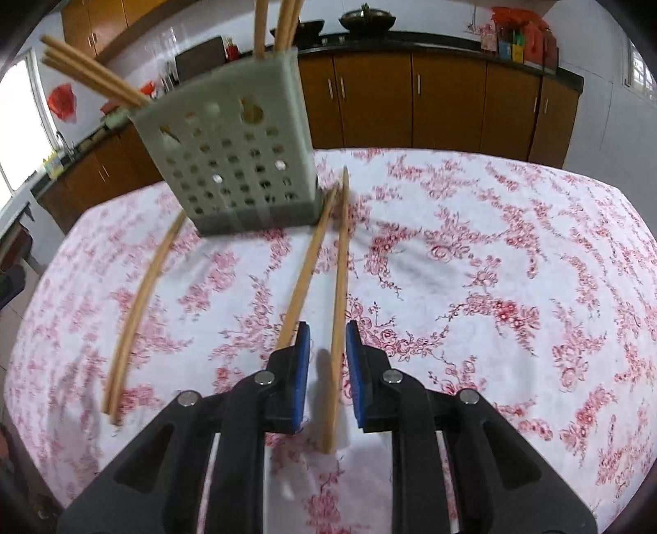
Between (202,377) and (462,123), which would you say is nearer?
(202,377)

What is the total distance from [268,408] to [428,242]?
0.536 feet

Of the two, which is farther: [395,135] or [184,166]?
[395,135]

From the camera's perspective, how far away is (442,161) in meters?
0.26

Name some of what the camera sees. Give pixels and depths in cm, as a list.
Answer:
- table (513, 255): 16.5 cm
- pale green perforated utensil holder (234, 164): 16.8 cm

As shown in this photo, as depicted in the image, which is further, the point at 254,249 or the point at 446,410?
the point at 254,249

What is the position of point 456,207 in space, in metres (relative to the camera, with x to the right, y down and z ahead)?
(0.119, -0.056, 0.208)

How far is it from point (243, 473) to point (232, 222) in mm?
205

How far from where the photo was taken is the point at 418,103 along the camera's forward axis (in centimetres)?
101.1

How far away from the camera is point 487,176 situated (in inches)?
9.39

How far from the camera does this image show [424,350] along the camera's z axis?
0.13 meters

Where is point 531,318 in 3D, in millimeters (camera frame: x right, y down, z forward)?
(140, 34, 129)

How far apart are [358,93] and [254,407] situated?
1312 mm

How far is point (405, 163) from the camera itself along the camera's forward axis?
26.3 centimetres

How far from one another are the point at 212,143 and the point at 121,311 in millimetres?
178

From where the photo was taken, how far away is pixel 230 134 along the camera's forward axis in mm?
147

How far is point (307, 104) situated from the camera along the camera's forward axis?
1.07m

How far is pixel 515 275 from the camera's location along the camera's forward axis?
0.15m
